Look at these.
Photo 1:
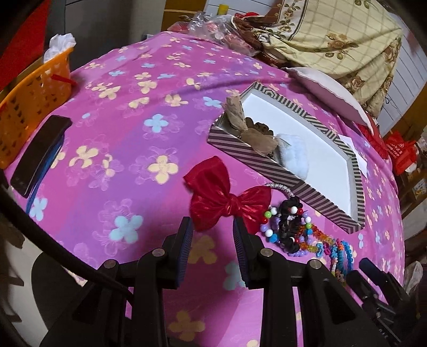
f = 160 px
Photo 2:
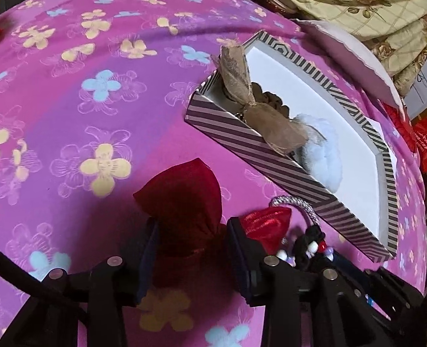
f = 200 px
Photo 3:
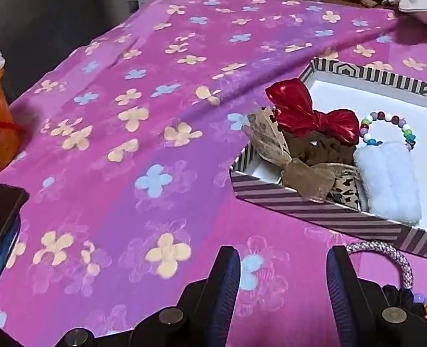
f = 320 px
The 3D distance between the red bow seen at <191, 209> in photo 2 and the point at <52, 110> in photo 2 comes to 14.8cm.
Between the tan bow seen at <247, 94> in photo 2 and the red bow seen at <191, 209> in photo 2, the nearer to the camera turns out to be the red bow.
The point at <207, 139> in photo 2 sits 17.7cm from the camera.
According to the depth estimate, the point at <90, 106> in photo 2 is 14.5cm from the camera.
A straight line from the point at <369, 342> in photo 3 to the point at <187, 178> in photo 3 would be 26.7cm long.
